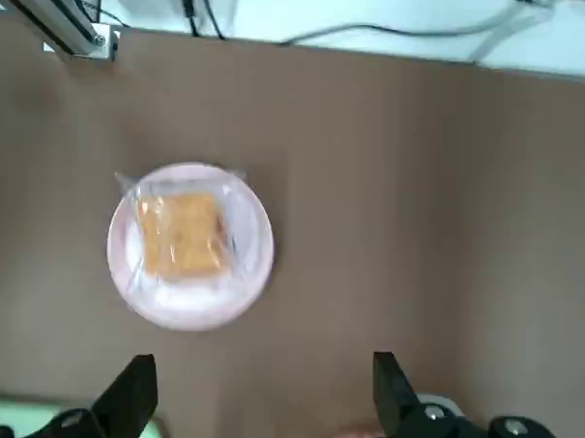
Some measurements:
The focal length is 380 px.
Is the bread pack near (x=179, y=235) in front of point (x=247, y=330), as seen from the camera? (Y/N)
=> Y
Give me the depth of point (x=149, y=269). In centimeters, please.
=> 35.9 centimeters
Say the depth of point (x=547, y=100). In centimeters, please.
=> 47.6 centimeters
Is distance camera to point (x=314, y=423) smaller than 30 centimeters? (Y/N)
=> N
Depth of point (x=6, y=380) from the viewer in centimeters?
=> 41.9 centimeters
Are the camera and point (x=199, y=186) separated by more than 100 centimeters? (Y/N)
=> N
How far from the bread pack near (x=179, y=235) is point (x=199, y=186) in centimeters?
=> 10.1 centimeters
